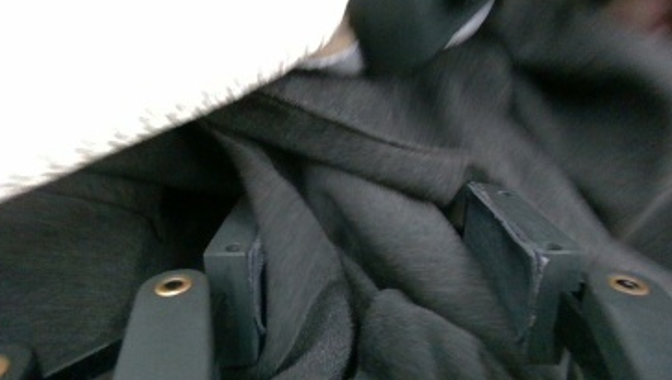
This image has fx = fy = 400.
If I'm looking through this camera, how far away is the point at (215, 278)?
~7.5 cm.
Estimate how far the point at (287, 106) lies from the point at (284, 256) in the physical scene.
~3.3 cm.
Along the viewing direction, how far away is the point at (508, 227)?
~8.3 cm.
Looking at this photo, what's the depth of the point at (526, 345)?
~7.9 cm.
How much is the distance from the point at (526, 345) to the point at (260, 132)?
~7.2 cm.
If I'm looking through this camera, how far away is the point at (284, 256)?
~8.4 cm.
